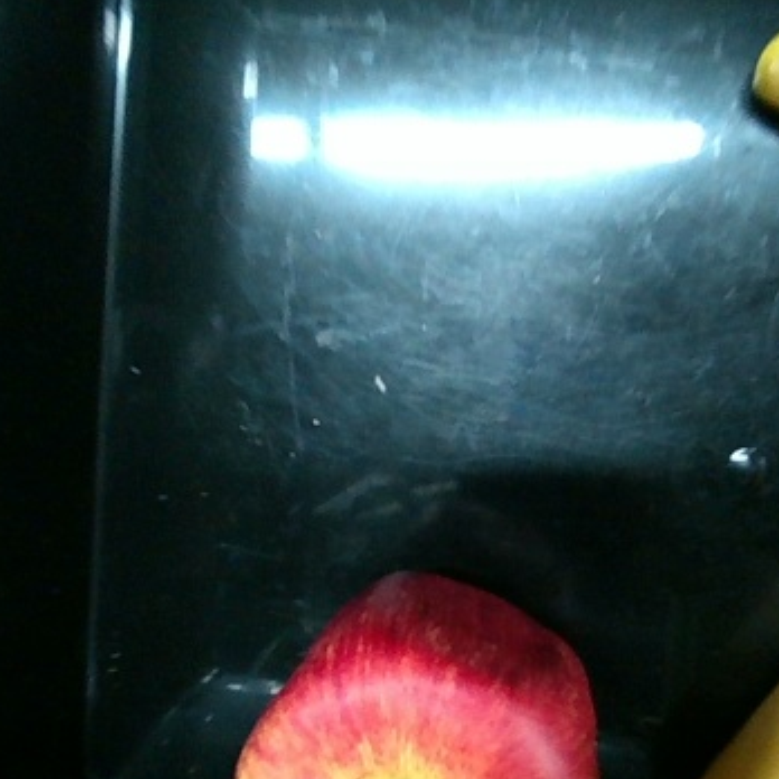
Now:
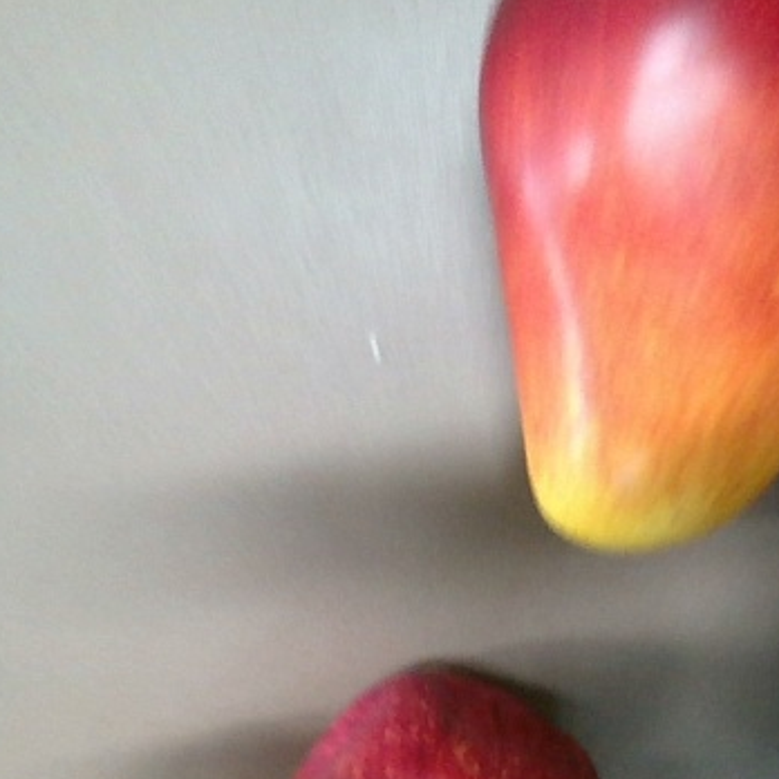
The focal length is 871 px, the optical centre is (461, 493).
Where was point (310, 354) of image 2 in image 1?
out of view
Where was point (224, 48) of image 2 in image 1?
out of view
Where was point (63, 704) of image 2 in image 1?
out of view
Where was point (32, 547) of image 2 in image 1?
out of view
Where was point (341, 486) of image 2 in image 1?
out of view
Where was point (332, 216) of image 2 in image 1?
out of view
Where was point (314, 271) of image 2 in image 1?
out of view
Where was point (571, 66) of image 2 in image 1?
out of view
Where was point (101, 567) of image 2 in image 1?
out of view
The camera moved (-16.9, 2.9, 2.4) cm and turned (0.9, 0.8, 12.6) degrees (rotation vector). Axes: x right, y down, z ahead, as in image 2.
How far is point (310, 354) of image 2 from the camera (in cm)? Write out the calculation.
Match in image 1: out of view, so can't triangulate
Depth by eye ≈ 18.4 cm
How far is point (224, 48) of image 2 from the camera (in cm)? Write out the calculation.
Match in image 1: out of view, so can't triangulate
Depth by eye ≈ 17.1 cm
